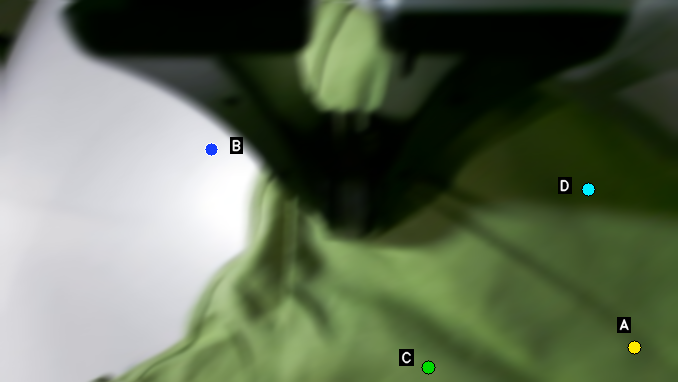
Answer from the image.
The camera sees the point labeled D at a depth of 3 inches.
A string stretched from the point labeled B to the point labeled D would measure 7 inches.
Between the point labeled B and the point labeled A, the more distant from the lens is the point labeled B.
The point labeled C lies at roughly 4 inches from the camera.
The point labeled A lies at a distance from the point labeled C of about 2 inches.
